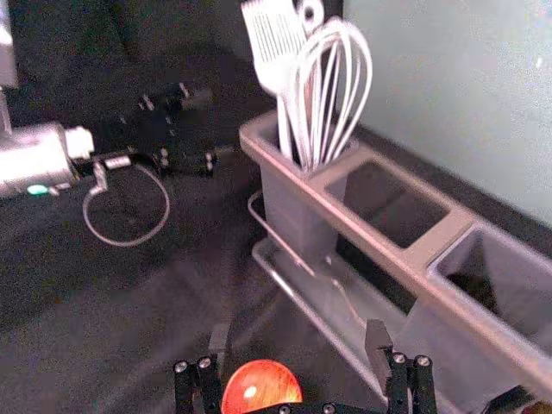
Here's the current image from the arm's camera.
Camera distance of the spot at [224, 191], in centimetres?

Approx. 42.4 cm

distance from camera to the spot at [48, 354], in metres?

Approx. 0.314 m

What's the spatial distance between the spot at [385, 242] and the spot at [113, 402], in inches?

Approx. 10.5 in

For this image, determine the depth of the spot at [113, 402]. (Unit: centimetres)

Approx. 28.7 cm

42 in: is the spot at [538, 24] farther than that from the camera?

Nope

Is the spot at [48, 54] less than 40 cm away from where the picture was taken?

Nope

